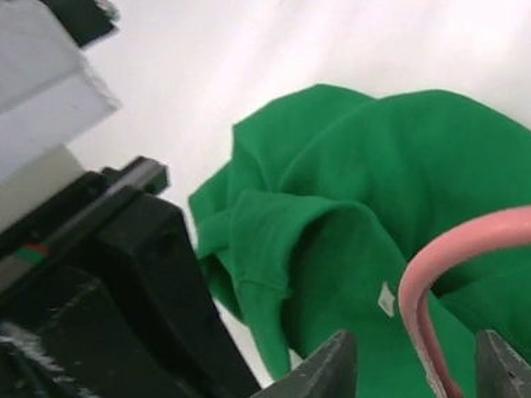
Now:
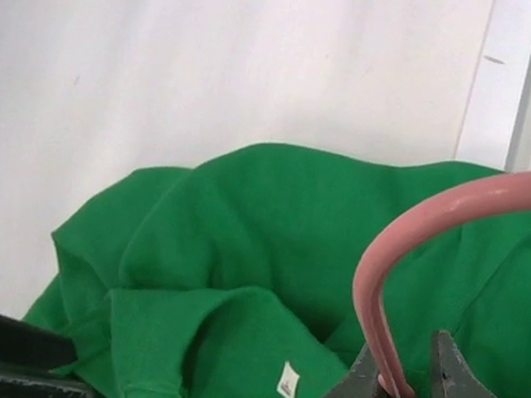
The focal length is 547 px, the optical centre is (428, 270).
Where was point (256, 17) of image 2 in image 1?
out of view
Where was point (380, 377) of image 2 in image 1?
on the gripper
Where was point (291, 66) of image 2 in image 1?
[496, 23]
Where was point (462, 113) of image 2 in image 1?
out of view
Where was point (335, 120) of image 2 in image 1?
out of view
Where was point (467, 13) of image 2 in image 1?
out of view
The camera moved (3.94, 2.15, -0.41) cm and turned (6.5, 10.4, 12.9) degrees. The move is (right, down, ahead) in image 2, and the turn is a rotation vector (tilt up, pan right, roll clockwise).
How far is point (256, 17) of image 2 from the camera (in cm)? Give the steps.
Match in image 1: out of view, so can't triangulate
Depth ≈ 37.8 cm
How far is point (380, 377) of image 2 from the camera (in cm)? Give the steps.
Match in image 1: it moves with the camera, so can't triangulate
Depth ≈ 10.8 cm
